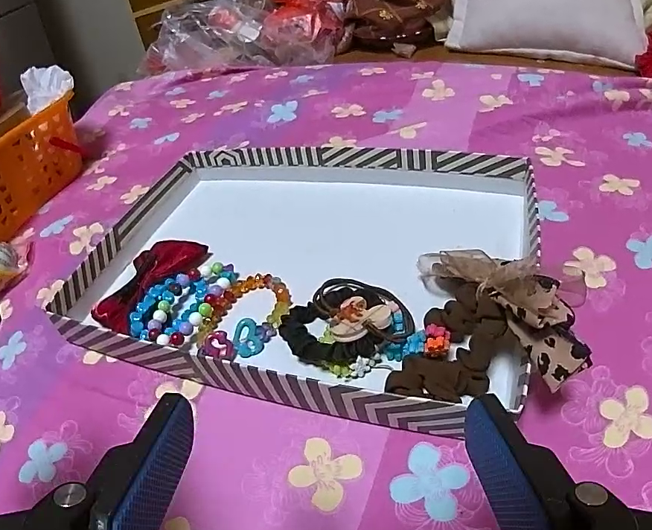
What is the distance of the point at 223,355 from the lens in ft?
0.906

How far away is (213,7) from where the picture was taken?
0.916m

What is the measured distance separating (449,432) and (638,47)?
839mm

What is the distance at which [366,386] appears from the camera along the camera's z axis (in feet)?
0.819

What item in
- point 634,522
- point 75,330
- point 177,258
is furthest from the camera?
point 177,258

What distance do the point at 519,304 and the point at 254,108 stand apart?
0.526 m

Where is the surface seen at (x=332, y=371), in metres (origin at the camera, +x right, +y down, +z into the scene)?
(0.004, 0.061, 0.257)

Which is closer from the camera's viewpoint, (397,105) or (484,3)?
(397,105)

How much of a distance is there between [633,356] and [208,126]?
1.854ft

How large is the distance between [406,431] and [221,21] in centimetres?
98.4

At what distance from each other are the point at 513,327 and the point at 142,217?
32.6 centimetres

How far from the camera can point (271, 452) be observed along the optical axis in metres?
0.230

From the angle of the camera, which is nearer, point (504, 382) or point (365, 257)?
point (504, 382)

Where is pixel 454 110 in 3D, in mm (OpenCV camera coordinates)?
(148, -179, 496)

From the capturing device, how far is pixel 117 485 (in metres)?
0.076

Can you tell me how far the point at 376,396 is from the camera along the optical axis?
20.6 cm

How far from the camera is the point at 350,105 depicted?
0.567 m

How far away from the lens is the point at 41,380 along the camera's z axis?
0.977ft

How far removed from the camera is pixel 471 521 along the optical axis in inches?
7.15

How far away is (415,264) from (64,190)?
500 millimetres

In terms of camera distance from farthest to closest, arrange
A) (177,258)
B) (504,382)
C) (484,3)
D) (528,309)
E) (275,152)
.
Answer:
(484,3)
(275,152)
(177,258)
(504,382)
(528,309)

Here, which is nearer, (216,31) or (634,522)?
(634,522)

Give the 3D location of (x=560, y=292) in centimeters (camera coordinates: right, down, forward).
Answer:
(10.7, 1.2, 18.9)
